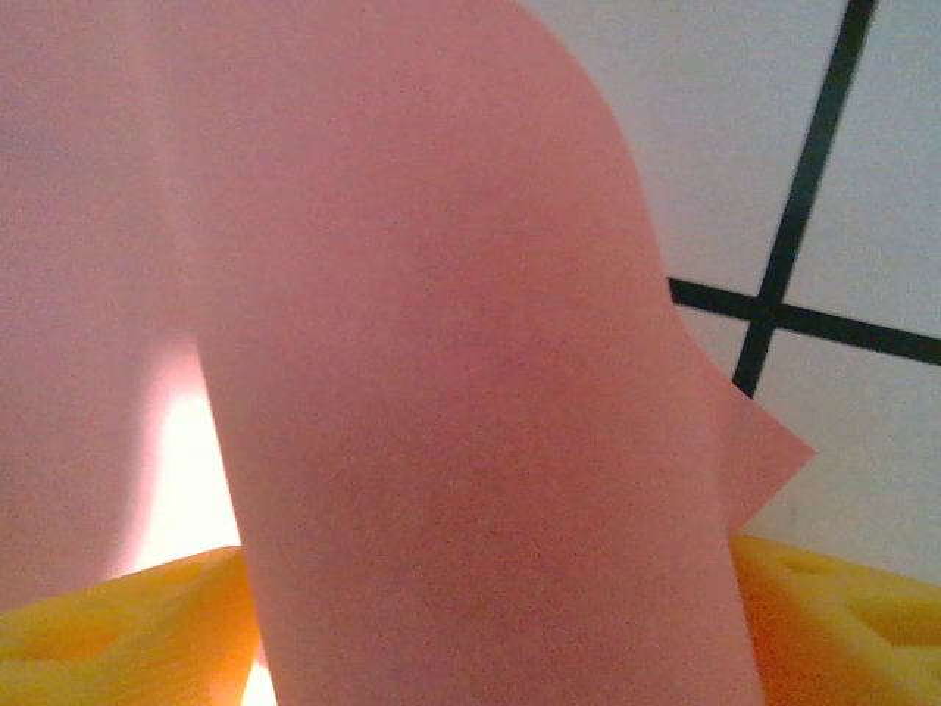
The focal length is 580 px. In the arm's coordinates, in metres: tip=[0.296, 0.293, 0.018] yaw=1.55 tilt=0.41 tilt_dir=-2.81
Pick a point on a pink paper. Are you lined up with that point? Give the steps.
Pink paper: at (494, 469)
Going straight down, the gripper lands at: (488, 554)
Gap right in the image ≈ 0.003 m
Gap up in the image ≈ 0.019 m
Image right, in the arm's axes = (cos(yaw), sin(yaw)) = (cos(1.55), sin(1.55)) = (0.021, 1.000)
Image up, in the arm's axes = (-sin(yaw), cos(yaw)) = (-1.000, 0.021)
Move = gap right * image right + gap up * image up = 0.003 * (0.021, 1.000) + 0.019 * (-1.000, 0.021) = (-0.019, 0.003) m
New position = tip + move = (0.296, 0.293) + (-0.019, 0.003) = (0.277, 0.296) m
Distance to move = sqrt((-0.019)^2 + 0.003^2) = 0.019 m
Lined up (within 0.02 m)? 0.019 < 0.02, so yes
